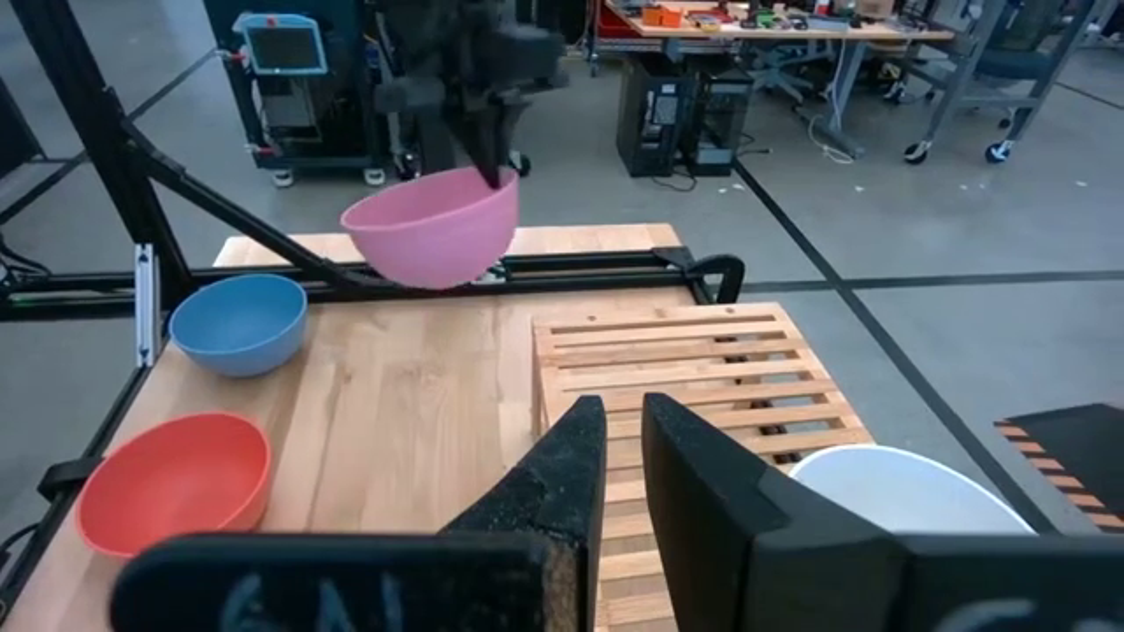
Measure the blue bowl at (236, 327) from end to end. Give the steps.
Actual span ≈ 15.1 cm
Edge pixels: (171, 325), (304, 325)
Span in the image = 304 − 171 = 133 px
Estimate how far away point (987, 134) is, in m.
3.985
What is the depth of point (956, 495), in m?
0.331
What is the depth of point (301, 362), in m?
0.717
